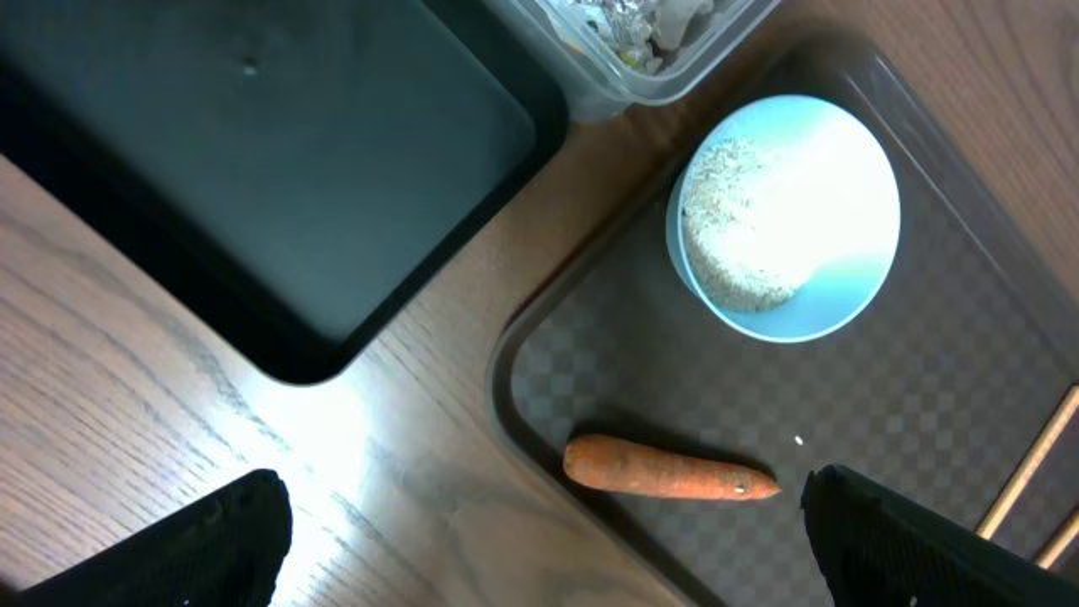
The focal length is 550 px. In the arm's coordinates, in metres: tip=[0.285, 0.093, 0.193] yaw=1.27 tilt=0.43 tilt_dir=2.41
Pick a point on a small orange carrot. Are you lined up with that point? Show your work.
Small orange carrot: pixel (612, 464)
Spot straight below the gripper: (470, 341)
Offset right in the image ≈ 0.071 m
Offset up in the image ≈ -0.062 m
Image right, in the arm's axes = (cos(yaw), sin(yaw)) = (cos(1.27), sin(1.27)) = (0.296, 0.955)
Image up, in the arm's axes = (-sin(yaw), cos(yaw)) = (-0.955, 0.296)
Move = offset right * image right + offset up * image up = 0.071 * (0.296, 0.955) + (-0.062) * (-0.955, 0.296) = (0.080, 0.049) m
Goal = tip + move = (0.285, 0.093) + (0.080, 0.049) = (0.365, 0.142) m
Length of the move = sqrt(0.080^2 + 0.049^2) = 0.094 m
Lined up (within 0.02 m)? 0.094 >= 0.02, so no
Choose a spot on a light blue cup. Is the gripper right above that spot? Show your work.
Light blue cup: pixel (793, 123)
Spot straight below the gripper: (470, 341)
Offset right in the image ≈ 0.163 m
Offset up in the image ≈ 0.116 m
Image right, in the arm's axes = (cos(yaw), sin(yaw)) = (cos(1.27), sin(1.27)) = (0.296, 0.955)
Image up, in the arm's axes = (-sin(yaw), cos(yaw)) = (-0.955, 0.296)
Move = offset right * image right + offset up * image up = 0.163 * (0.296, 0.955) + 0.116 * (-0.955, 0.296) = (-0.063, 0.190) m
Goal = tip + move = (0.285, 0.093) + (-0.063, 0.190) = (0.222, 0.283) m
Length of the move = sqrt((-0.063)^2 + 0.190^2) = 0.200 m
Lined up (within 0.02 m)? 0.200 >= 0.02, so no
